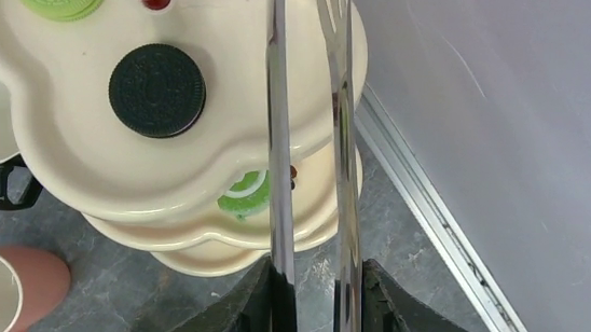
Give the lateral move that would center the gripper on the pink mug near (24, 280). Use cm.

Probably 25 centimeters to the left.

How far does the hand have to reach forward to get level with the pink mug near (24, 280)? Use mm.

Still 104 millimeters.

